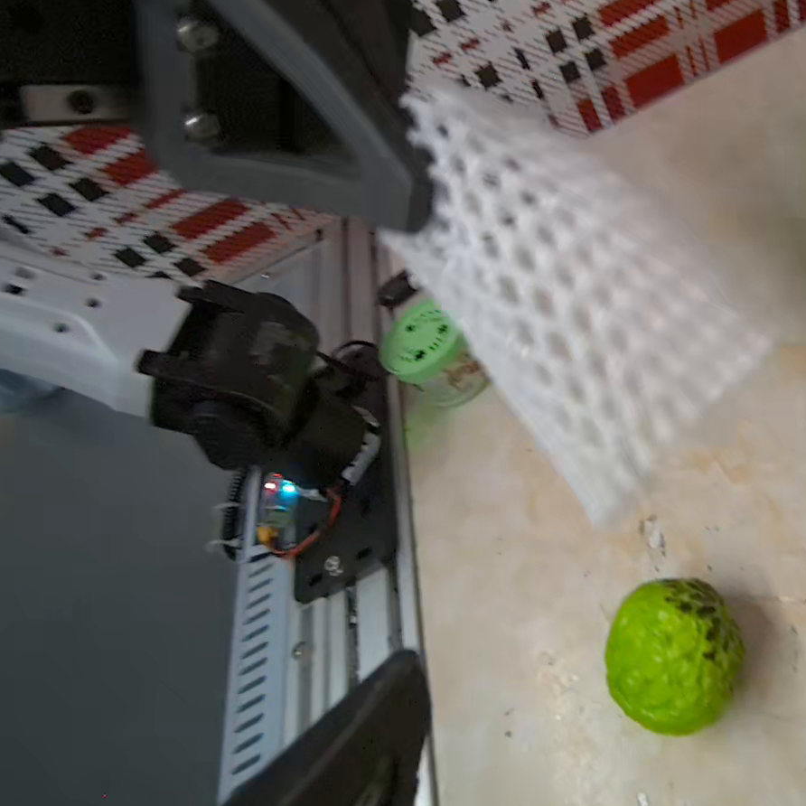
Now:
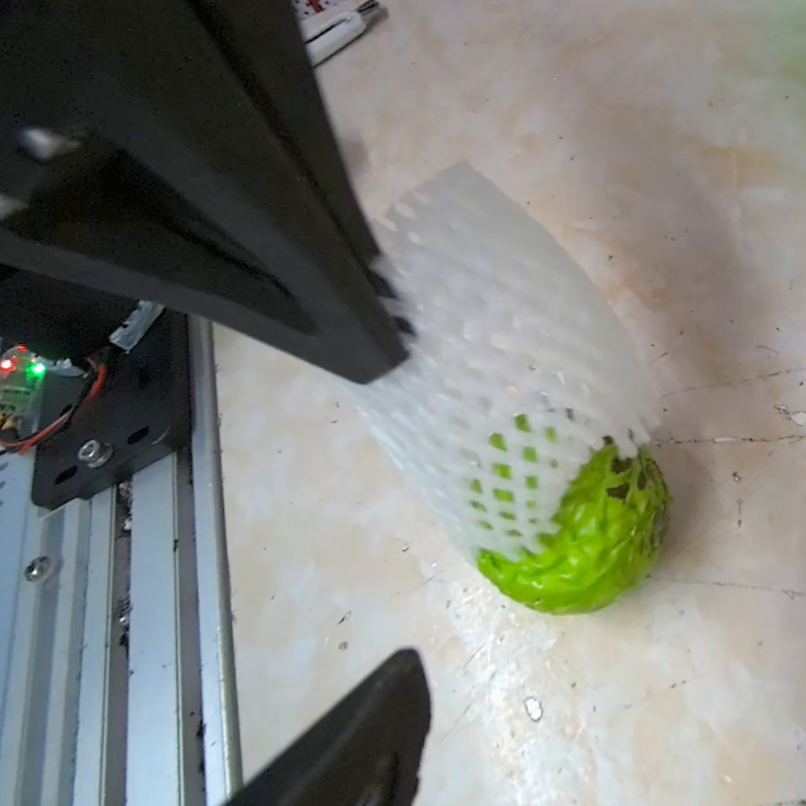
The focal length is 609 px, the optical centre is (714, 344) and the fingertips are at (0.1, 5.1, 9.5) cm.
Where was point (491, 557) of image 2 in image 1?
[614, 679]
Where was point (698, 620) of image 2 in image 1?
[762, 744]
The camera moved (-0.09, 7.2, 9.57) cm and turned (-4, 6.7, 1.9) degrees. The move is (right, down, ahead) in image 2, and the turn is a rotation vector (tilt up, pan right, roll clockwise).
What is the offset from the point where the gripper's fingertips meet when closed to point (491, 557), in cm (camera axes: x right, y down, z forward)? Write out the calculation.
Same point in image 1: (614, 679)
Lens distortion: small, but non-square pixels can throw off triangulation
Depth ≈ 19.0 cm
Right of the camera ≈ -7.0 cm
Down from the camera ≈ 6.2 cm
From the fingertips = (right, down, depth) - fingertips = (-7.0, 6.2, 19.0) - (0.1, 5.1, 9.5) = (-7.1, 1.1, 9.5) cm
Would the fingertips close on that exact spot? no
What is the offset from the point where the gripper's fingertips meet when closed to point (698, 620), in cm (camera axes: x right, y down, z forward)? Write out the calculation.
Same point in image 1: (762, 744)
Lens distortion: small, but non-square pixels can throw off triangulation
Depth ≈ 22.6 cm
Right of the camera ≈ -0.6 cm
Down from the camera ≈ 9.6 cm
From the fingertips = (right, down, depth) - fingertips = (-0.6, 9.6, 22.6) - (0.1, 5.1, 9.5) = (-0.7, 4.5, 13.1) cm
Would the fingertips close on that exact spot? no
